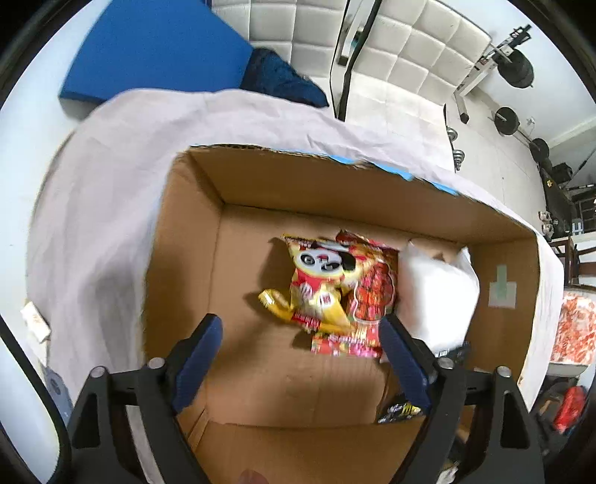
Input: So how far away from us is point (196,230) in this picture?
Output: About 0.160 metres.
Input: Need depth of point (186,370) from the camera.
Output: Maybe 0.068 metres.
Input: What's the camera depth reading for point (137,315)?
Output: Point (137,315) sits about 0.187 metres away.
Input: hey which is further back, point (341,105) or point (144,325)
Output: I think point (341,105).
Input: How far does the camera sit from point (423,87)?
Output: That's 0.595 metres.
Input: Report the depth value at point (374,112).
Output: Depth: 0.601 metres.
